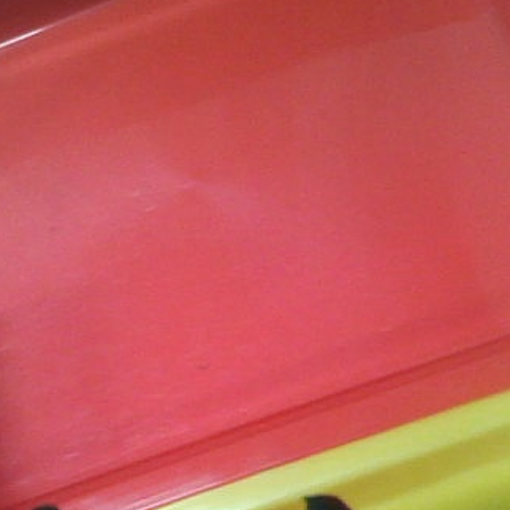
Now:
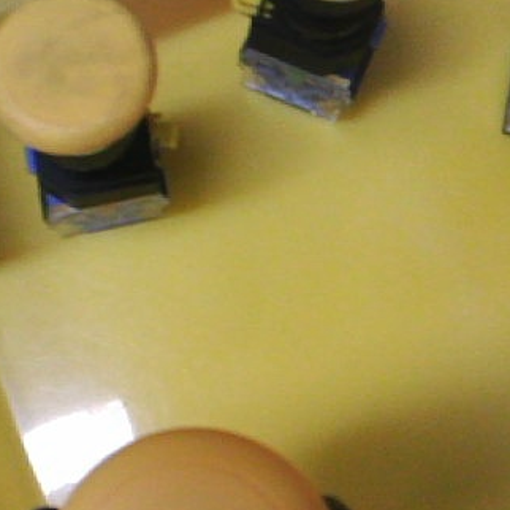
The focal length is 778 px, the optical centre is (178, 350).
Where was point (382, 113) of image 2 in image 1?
out of view
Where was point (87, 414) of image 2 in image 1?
out of view
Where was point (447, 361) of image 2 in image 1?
out of view
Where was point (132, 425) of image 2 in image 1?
out of view
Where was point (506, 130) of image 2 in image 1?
out of view
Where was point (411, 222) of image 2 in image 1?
out of view
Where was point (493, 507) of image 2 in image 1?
out of view
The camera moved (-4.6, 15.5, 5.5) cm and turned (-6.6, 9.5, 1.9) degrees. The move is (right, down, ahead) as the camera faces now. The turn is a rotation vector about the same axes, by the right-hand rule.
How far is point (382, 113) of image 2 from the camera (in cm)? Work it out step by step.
In image 1: out of view, so can't triangulate
Depth by eye ≈ 24.8 cm
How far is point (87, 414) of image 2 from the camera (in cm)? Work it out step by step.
In image 1: out of view, so can't triangulate
Depth by eye ≈ 23.5 cm
